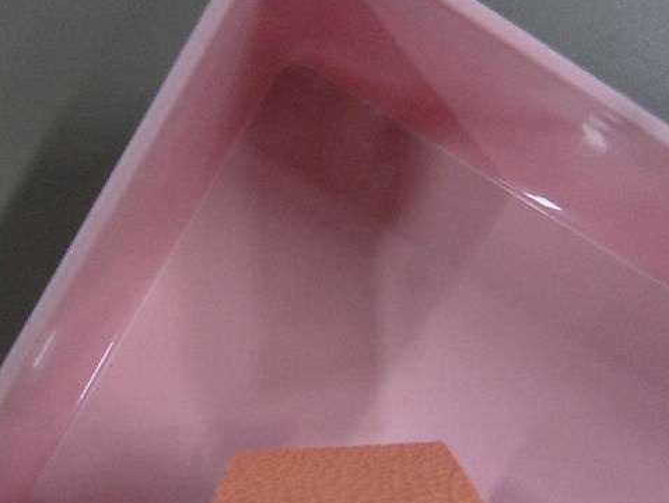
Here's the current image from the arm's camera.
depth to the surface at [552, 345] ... 25.6 cm
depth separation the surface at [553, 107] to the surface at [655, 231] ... 4.9 cm
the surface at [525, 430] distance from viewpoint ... 25.7 cm
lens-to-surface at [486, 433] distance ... 25.6 cm
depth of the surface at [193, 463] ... 24.6 cm
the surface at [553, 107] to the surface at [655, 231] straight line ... 7.5 cm
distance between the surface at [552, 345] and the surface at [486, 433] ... 4.3 cm
